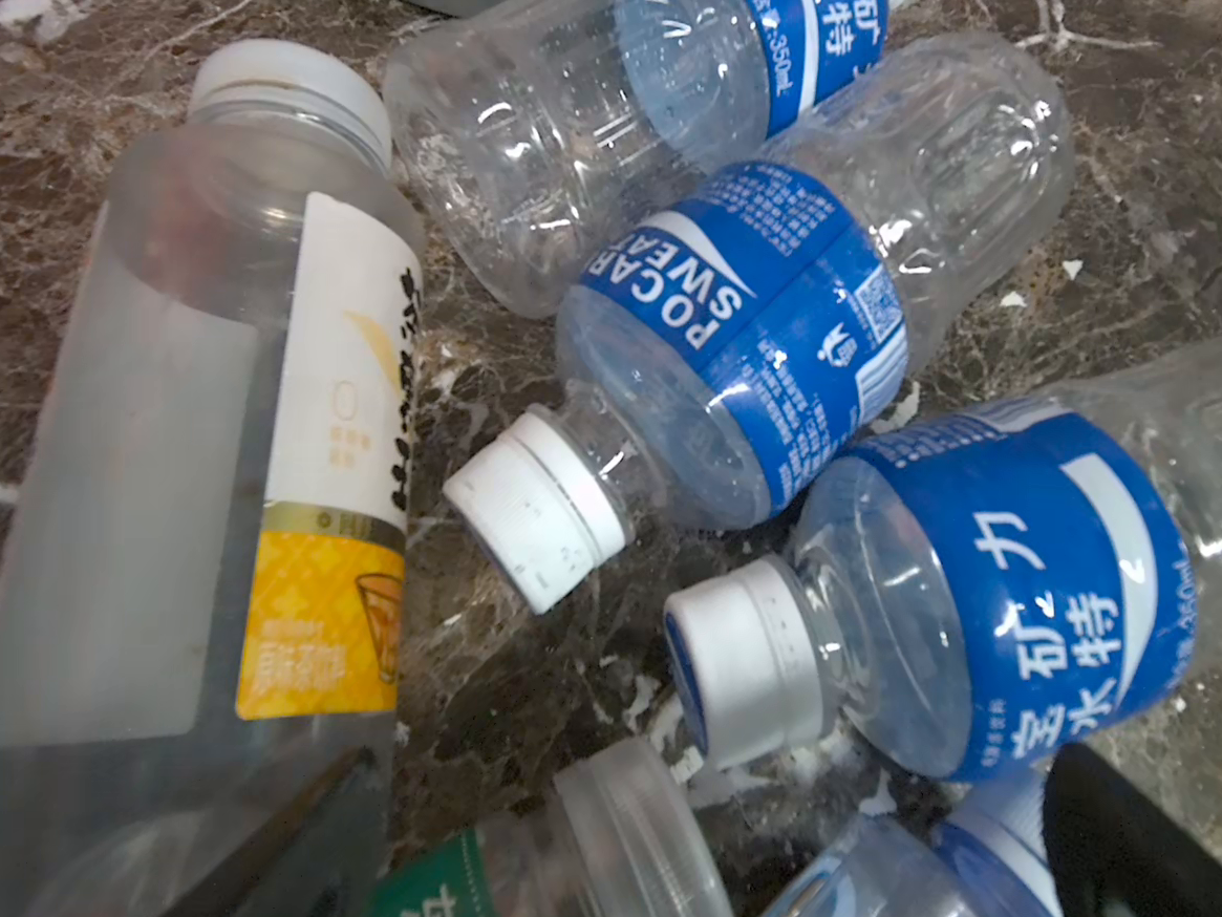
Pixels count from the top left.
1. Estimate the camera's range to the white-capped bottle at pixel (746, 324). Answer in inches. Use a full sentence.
The white-capped bottle at pixel (746, 324) is at a depth of 5.0 inches.
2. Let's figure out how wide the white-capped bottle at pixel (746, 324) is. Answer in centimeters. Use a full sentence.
The white-capped bottle at pixel (746, 324) measures 5.7 centimeters across.
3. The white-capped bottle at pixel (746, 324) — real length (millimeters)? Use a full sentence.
Based on the photo, the length of the white-capped bottle at pixel (746, 324) is estimated at 156 millimeters.
